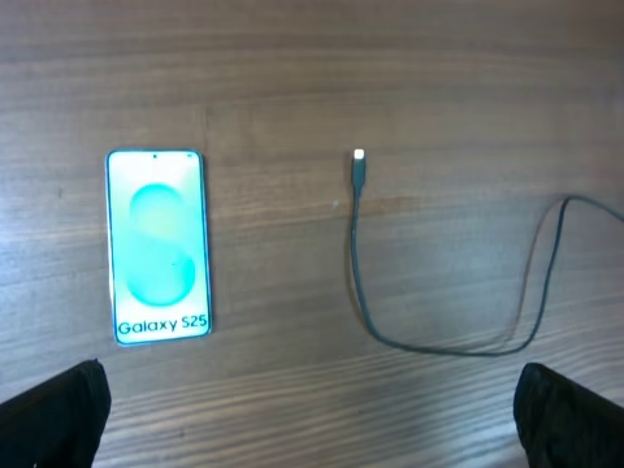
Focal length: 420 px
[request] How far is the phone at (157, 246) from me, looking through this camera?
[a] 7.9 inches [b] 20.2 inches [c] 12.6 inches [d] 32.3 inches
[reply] [c] 12.6 inches
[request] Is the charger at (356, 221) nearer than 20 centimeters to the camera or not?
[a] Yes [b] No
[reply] [b] No
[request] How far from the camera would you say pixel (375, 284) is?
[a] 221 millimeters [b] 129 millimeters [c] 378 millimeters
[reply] [c] 378 millimeters
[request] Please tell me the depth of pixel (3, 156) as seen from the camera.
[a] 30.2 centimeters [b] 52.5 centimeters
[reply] [a] 30.2 centimeters
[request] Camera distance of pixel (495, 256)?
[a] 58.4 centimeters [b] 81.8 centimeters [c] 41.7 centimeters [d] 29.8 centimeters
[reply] [c] 41.7 centimeters
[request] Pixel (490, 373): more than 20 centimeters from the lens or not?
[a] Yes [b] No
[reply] [a] Yes
